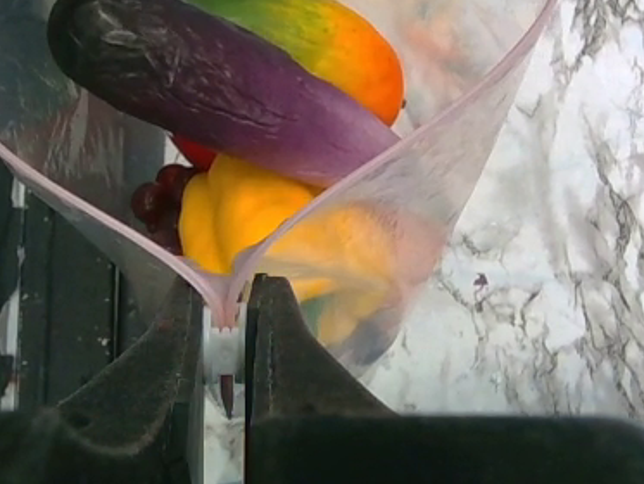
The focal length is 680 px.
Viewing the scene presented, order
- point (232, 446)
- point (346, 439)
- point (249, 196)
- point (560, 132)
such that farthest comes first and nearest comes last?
point (560, 132) > point (232, 446) > point (249, 196) > point (346, 439)

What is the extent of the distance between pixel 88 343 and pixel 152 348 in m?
0.362

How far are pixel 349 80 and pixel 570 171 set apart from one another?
265mm

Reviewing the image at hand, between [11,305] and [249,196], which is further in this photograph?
[11,305]

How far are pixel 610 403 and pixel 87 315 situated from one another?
13.40 inches

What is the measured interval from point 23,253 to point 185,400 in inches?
15.73

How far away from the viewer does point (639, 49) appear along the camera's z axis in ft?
1.575

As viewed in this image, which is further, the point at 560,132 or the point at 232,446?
the point at 560,132

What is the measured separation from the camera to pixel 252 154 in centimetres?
22.4

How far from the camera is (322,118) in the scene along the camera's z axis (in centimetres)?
22.4

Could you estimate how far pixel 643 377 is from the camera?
1.479 feet

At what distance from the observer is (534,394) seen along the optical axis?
1.461 feet

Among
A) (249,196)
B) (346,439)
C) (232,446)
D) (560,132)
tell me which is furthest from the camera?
(560,132)

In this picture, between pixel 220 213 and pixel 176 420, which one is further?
pixel 220 213

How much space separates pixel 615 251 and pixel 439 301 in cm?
12.2

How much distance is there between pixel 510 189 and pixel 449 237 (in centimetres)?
5.5

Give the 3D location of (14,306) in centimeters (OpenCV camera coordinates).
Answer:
(-20.2, 4.3, 43.3)

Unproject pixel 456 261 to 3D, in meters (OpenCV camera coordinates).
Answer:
(0.088, 0.013, 0.453)

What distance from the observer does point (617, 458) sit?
0.034 metres

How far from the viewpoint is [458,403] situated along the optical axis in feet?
1.449

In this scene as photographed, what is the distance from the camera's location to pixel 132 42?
0.196 metres

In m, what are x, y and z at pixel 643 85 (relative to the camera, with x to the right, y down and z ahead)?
(0.221, -0.108, 0.477)

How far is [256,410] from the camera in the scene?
0.079 meters
